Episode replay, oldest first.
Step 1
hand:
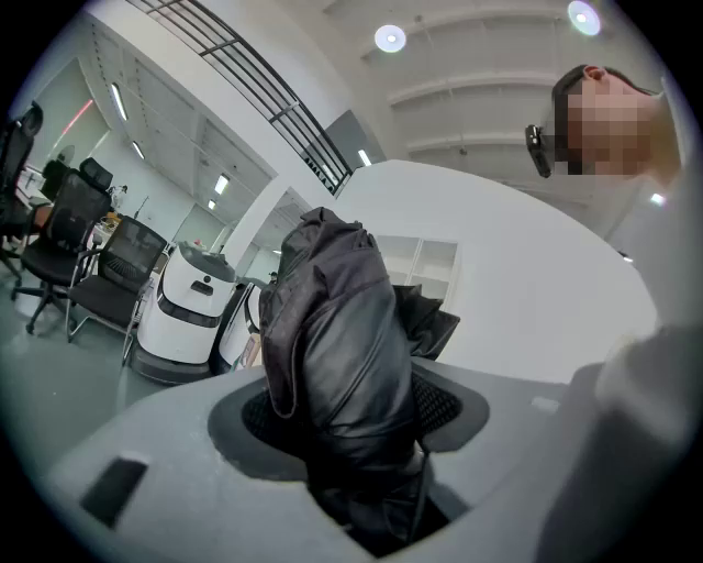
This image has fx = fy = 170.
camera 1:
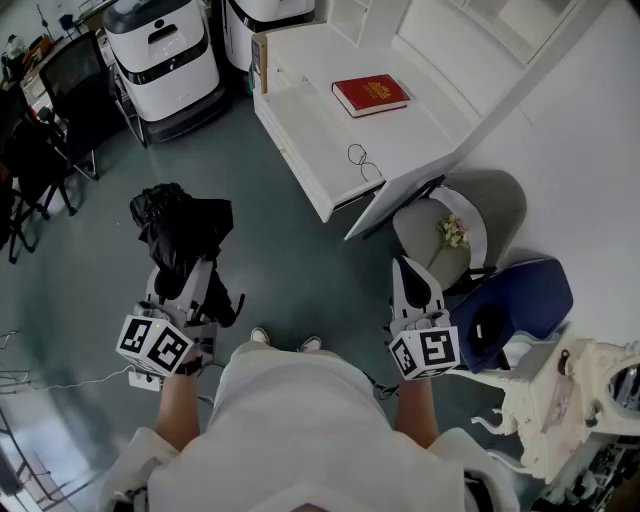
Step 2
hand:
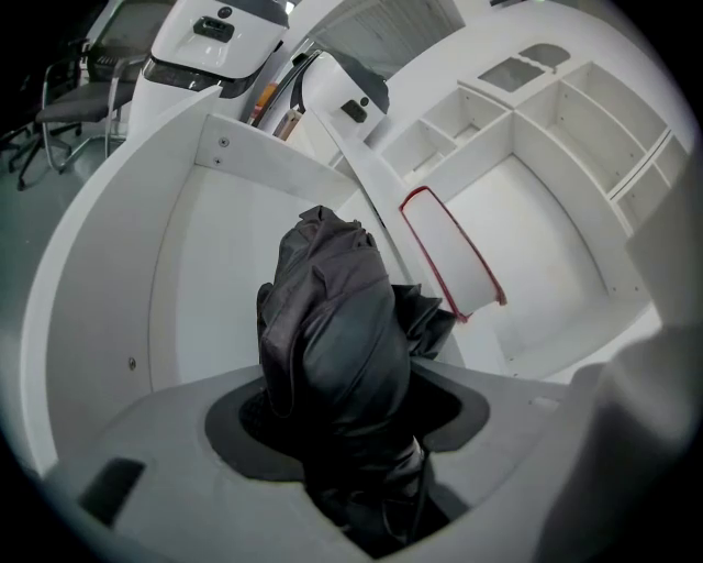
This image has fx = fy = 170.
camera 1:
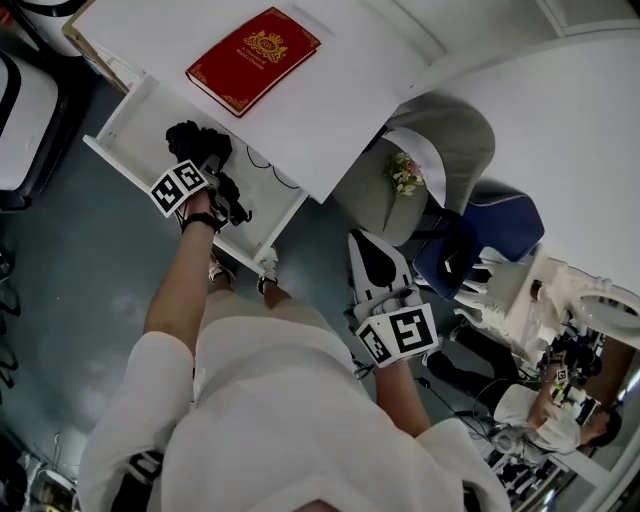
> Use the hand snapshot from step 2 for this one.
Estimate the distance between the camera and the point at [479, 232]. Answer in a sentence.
The point at [479, 232] has a depth from the camera of 0.58 m.
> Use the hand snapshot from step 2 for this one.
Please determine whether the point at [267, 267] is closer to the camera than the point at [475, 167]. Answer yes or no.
Yes.
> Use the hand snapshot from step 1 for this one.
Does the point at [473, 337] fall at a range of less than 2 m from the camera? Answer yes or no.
Yes.
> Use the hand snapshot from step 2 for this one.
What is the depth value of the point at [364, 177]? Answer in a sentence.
In camera coordinates, the point at [364, 177] has a depth of 0.22 m.
